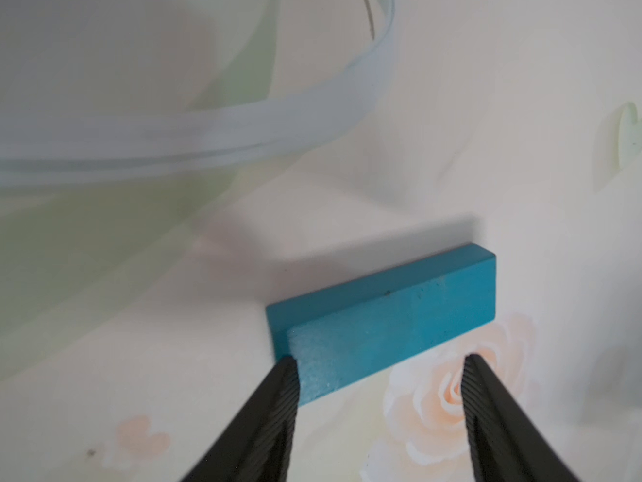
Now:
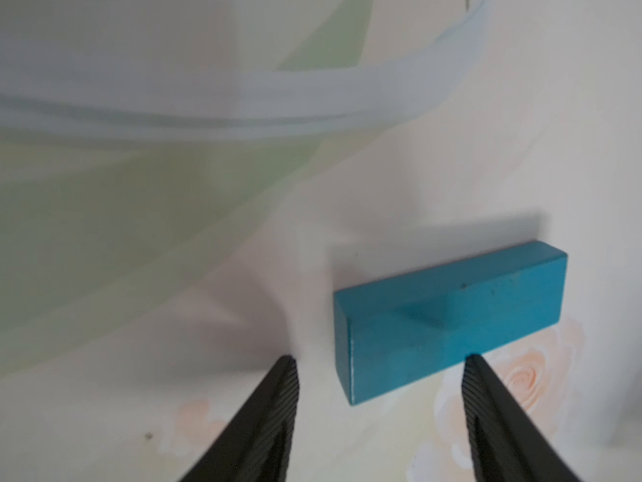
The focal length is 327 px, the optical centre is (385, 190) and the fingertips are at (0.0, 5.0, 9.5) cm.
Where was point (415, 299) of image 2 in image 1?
[344, 308]
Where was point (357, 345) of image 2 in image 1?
[294, 354]
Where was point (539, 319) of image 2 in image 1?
[474, 318]
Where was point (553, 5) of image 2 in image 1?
[461, 25]
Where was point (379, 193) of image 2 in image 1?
[303, 212]
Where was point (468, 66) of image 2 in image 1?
[381, 89]
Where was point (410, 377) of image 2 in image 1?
[345, 381]
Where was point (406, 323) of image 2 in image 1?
[336, 330]
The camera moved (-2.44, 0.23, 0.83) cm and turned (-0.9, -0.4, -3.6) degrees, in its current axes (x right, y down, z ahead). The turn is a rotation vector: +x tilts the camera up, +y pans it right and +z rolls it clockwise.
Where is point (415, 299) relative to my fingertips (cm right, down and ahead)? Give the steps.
Same point in image 1: (344, 308)
Lens distortion: small
Corrected for the turn = (344, 308) rotated by (0.9, 0.4, 3.6) degrees = (339, 299)
Shift in x = 339 - 415 = -76 px
Pixels from centre = 339 - 385 = -46 px
Depth = (focal length · move right - pixels from centre · move ahead) / shift = (327 · (-2.44) - (-46) · 0.83) / (-76) = (-797.88 - (-38.18)) / (-76) = -759.7 / (-76) = 10.0 cm
Right of the camera ≈ 0.9 cm
Down from the camera ≈ 3.1 cm
Offset = (right, down, depth) - fingertips = (0.9, 3.1, 10.0) - (0.0, 5.0, 9.5) = (0.9, -1.9, 0.5) cm
If I closed now, would that point be between the fingertips? maybe
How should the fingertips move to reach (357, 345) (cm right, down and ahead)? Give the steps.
Same point in image 1: (294, 354)
Lens distortion: small
Corrected for the turn = (294, 354) rotated by (0.9, 0.4, 3.6) degrees = (287, 341)
Shift in x = 287 - 357 = -70 px
Pixels from centre = 287 - 385 = -98 px
Depth = (focal length · move right - pixels from centre · move ahead) / shift = (327 · (-2.44) - (-98) · 0.83) / (-70) = (-797.88 - (-81.34)) / (-70) = -716.54 / (-70) = 10.2 cm
Right of the camera ≈ -0.9 cm
Down from the camera ≈ 4.5 cm
Offset = (right, down, depth) - fingertips = (-0.9, 4.5, 10.2) - (0.0, 5.0, 9.5) = (-0.9, -0.5, 0.7) cm
If I closed now, would that point be between the fingertips? maybe
